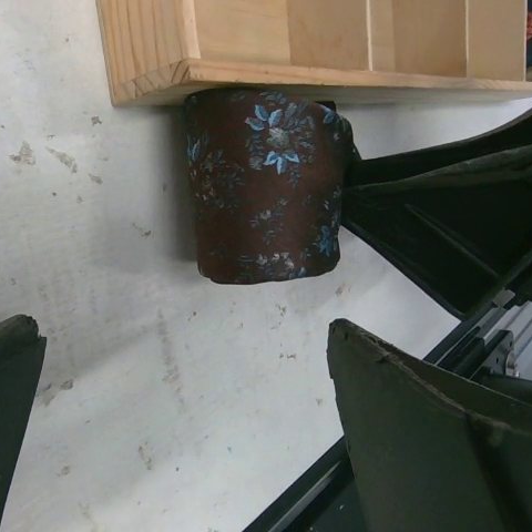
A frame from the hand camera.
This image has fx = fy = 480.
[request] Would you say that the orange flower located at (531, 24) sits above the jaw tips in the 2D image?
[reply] Yes.
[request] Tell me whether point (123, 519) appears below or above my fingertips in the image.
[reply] Below.
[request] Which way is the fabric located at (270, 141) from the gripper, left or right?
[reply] Right.
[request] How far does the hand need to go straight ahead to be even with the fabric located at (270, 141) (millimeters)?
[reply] 64 millimetres.
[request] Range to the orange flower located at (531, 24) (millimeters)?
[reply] 362 millimetres.
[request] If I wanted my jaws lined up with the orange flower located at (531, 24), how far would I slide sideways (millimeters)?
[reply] Right: 257 millimetres.
